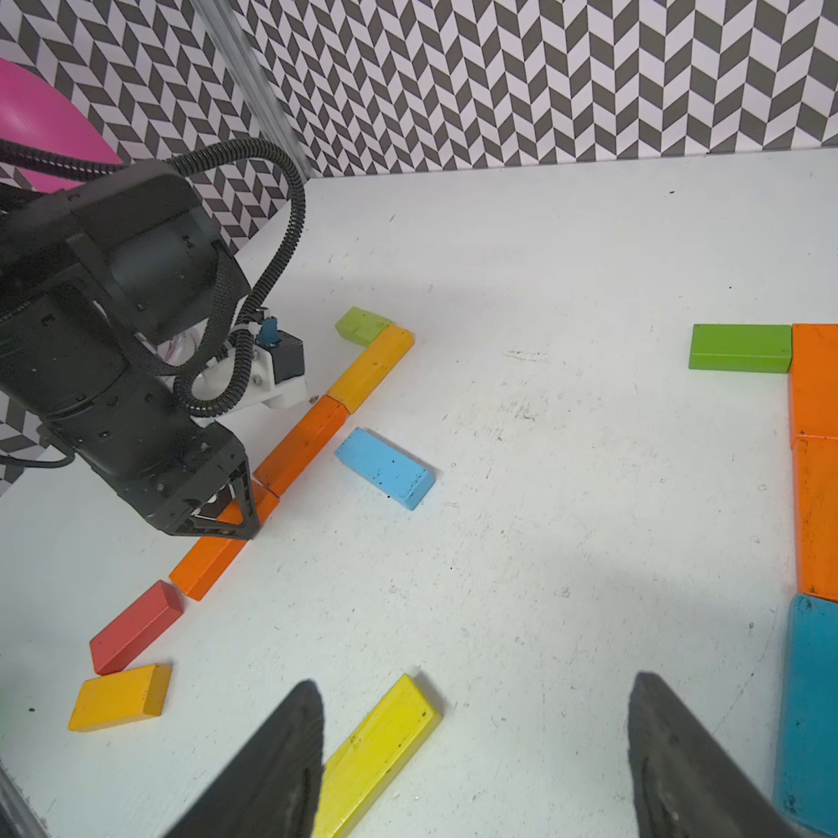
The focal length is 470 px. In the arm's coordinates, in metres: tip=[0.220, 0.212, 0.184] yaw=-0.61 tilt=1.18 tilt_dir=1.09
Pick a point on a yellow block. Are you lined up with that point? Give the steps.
Yellow block: at (376, 748)
Going straight down, the gripper lands at: (563, 794)
Error right in the image: about -0.092 m
Error up in the image: about 0.018 m
Image right, in the arm's axes = (cos(yaw), sin(yaw)) = (cos(-0.61), sin(-0.61)) = (0.820, -0.573)
Image up, in the arm's axes = (-sin(yaw), cos(yaw)) = (0.573, 0.820)
Move = error right * image right + error up * image up = -0.092 * (0.820, -0.573) + 0.018 * (0.573, 0.820) = (-0.065, 0.067) m
Goal = tip + move = (0.220, 0.212) + (-0.065, 0.067) = (0.155, 0.279) m
Distance to move = sqrt((-0.065)^2 + 0.067^2) = 0.093 m
Lined up (within 0.02 m)? 0.093 >= 0.02, so no
